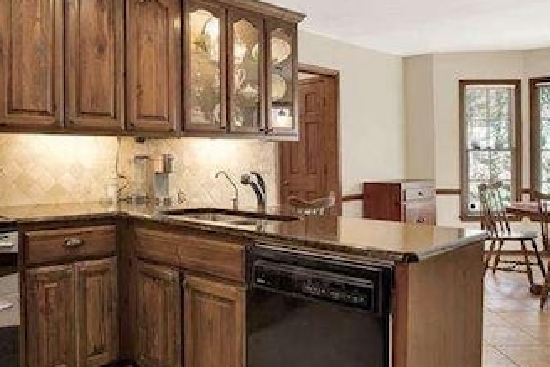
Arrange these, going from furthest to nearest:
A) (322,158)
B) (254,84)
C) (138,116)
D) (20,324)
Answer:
(322,158), (254,84), (138,116), (20,324)

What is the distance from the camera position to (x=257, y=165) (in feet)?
15.2

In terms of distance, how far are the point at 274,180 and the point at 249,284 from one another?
258 cm

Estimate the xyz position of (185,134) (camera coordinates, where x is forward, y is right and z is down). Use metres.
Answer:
(3.68, -0.62, -0.34)

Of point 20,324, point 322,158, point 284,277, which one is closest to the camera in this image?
point 284,277

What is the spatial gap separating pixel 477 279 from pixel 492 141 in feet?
16.0

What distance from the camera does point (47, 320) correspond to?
8.98 feet

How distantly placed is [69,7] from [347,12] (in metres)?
2.46

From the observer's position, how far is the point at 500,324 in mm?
4186

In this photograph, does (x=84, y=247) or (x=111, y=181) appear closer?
(x=84, y=247)

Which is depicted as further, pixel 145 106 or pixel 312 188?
pixel 312 188

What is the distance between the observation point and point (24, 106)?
9.35 feet

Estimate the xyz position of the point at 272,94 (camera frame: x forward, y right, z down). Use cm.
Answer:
(436, -3, -72)

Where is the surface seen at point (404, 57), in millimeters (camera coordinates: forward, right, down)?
(6736, 1556, -1538)

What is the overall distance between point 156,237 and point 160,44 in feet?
4.51

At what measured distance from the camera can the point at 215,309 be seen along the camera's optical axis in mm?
2533

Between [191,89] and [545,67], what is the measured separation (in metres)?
4.68

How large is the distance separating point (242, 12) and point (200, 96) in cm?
78

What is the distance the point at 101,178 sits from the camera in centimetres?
356

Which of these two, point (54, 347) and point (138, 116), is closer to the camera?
point (54, 347)

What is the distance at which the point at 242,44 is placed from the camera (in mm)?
4079

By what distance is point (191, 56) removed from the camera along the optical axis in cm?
370

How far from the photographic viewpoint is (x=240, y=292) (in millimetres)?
2409
